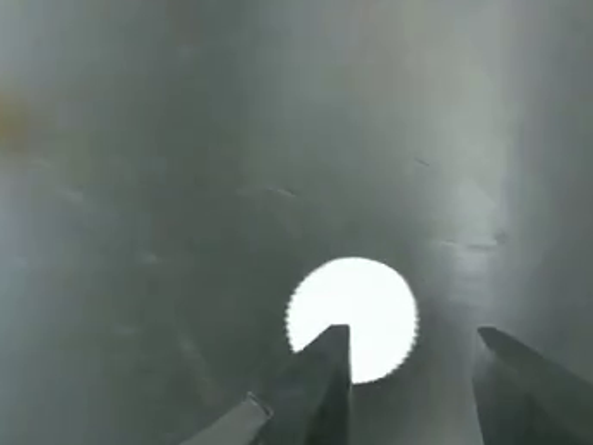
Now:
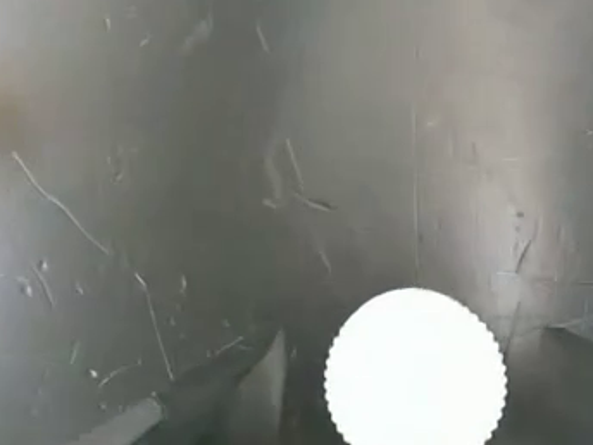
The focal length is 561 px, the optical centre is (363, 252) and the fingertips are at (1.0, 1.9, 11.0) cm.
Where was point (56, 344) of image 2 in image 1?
[72, 313]
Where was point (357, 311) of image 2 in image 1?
[313, 273]
